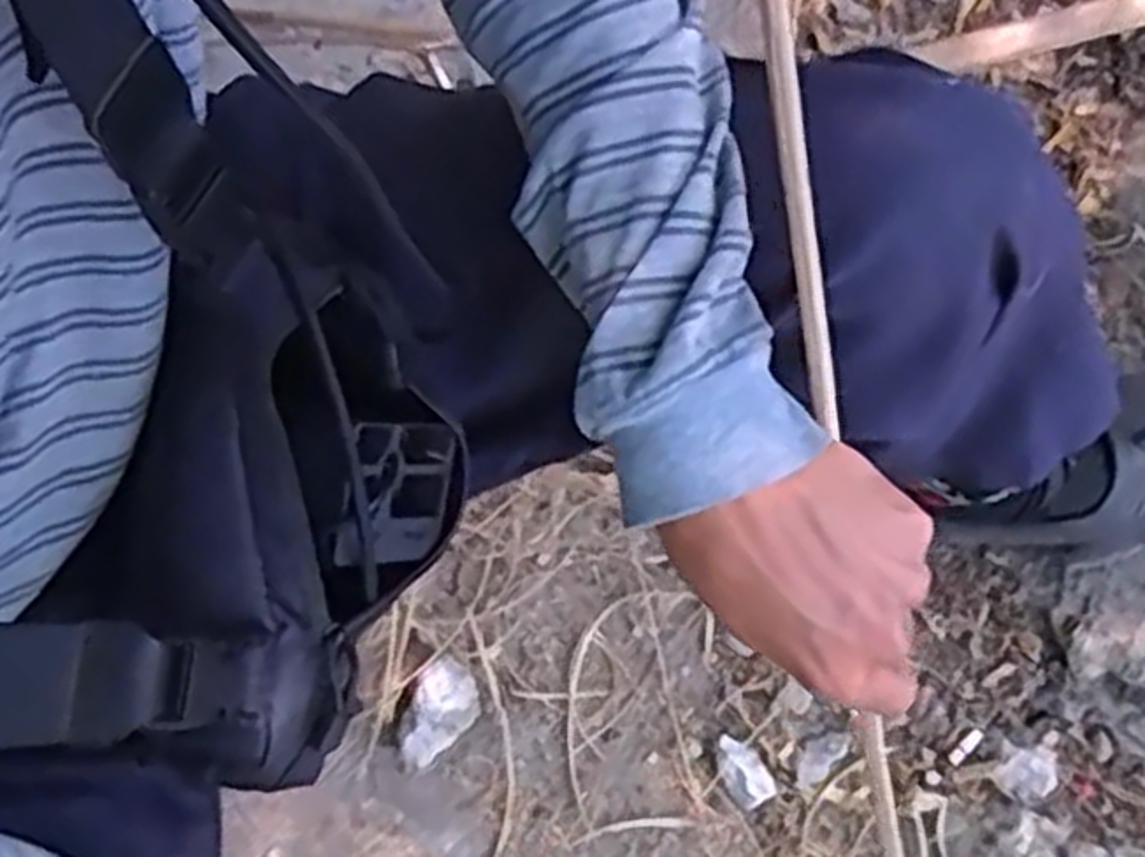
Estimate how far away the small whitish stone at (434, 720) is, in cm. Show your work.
Opposite edges: (473, 676), (398, 751)
Physical size ≈ 7.7 cm
Size in pixels = √((473 - 398)² + (751 - 676)²) = 106 px
Focal length ≈ 1220 px
Depth = focal length × physical size / size in pixels = 1220 × 7.7 / 106 = 88.6 cm
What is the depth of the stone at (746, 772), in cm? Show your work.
Opposite edges: (719, 737), (763, 804)
Physical size ≈ 5.9 cm
Size in pixels = √((763 - 719)² + (804 - 737)²) = 80 px
Depth = focal length × physical size / size in pixels = 1220 × 5.9 / 80 = 90.0 cm
